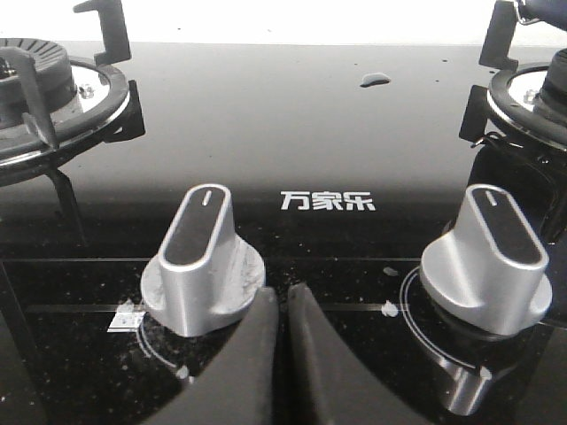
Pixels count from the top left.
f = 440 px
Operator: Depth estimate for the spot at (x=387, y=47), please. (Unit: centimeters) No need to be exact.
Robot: It's about 44 cm away.
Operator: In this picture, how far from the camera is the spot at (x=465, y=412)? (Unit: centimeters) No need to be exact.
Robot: Depth: 13 cm.
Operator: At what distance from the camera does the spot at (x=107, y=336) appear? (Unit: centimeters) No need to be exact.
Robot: About 15 cm from the camera.
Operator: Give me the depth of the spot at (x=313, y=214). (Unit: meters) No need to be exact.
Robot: 0.21 m or so.
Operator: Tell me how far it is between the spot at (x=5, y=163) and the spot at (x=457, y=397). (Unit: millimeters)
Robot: 240 mm
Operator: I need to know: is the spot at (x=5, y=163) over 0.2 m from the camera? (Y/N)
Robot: Y
